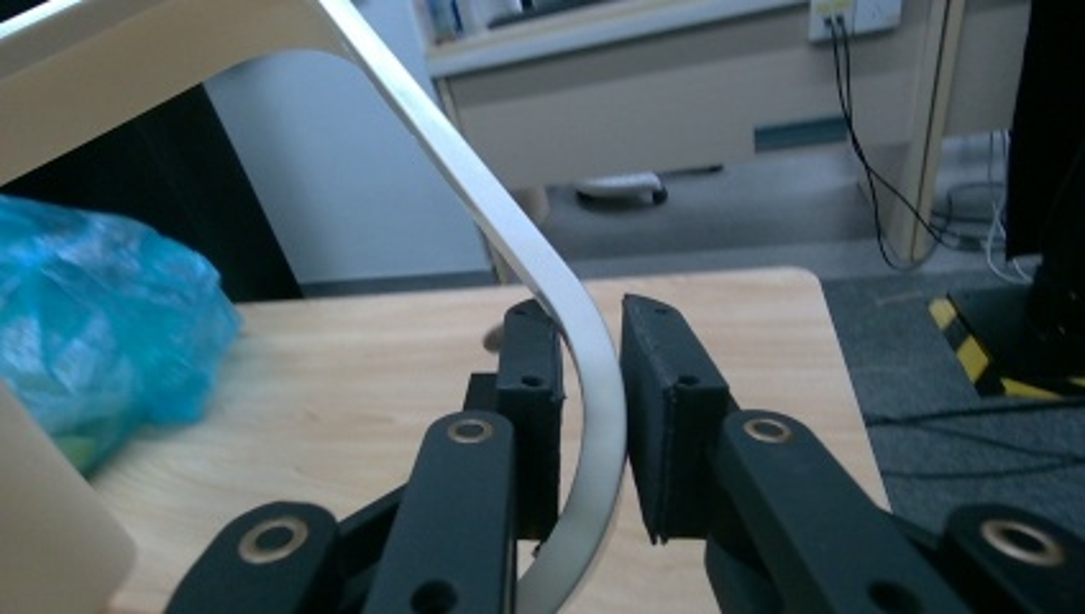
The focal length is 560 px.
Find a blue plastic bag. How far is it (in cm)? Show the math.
Position in the image: (118, 315)
Edge pixels: (120, 216), (120, 446)
Size in pixels = 446 - 216 = 230 px
Actual size ≈ 19.2 cm
Distance = focal length · actual size / size in pixels = 560 · 19.2 / 230 = 46.7 cm
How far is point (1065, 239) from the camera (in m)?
1.007
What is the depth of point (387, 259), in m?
1.863
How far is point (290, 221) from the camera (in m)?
1.873
